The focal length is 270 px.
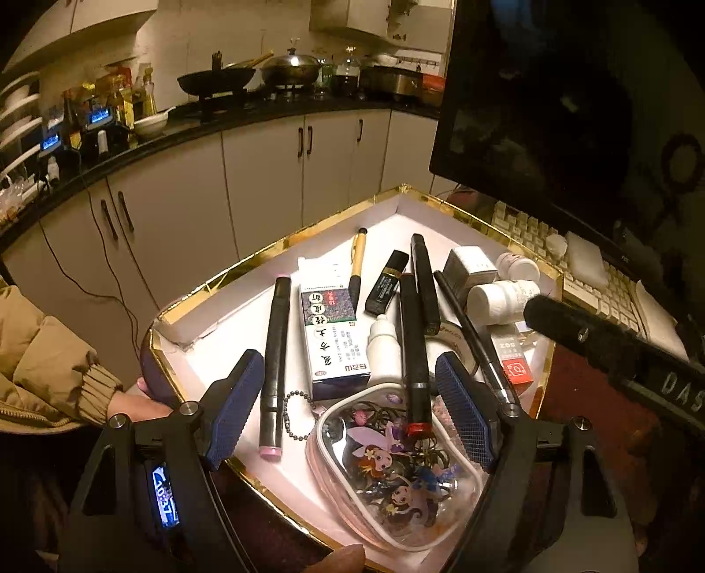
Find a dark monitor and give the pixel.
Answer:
(551, 110)

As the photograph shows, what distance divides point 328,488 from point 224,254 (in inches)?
38.43

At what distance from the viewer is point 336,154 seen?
47.06 inches

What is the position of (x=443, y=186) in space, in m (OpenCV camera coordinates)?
(0.562, -0.606, 1.466)

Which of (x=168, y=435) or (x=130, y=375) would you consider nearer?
(x=168, y=435)

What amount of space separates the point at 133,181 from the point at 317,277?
68.4 centimetres

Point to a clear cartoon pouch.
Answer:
(397, 467)

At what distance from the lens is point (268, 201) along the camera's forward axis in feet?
3.291

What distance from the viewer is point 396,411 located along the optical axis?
139 mm

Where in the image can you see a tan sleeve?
(44, 353)

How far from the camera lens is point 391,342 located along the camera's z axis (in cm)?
18.0

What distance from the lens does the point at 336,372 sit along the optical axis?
145 mm

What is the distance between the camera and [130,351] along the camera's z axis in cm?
70.2

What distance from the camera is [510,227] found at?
314 mm

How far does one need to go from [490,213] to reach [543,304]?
0.925ft

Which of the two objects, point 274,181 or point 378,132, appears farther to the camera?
point 378,132

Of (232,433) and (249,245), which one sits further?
(249,245)

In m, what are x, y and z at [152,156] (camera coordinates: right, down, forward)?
(-0.525, -0.352, 0.519)

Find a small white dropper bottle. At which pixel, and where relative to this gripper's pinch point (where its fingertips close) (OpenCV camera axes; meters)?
(384,348), offset (0.023, 0.005, 0.043)

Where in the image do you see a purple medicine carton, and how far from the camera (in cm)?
(335, 335), 16.3 cm

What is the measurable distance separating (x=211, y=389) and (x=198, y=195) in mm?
835

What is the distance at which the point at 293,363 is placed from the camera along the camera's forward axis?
182 mm
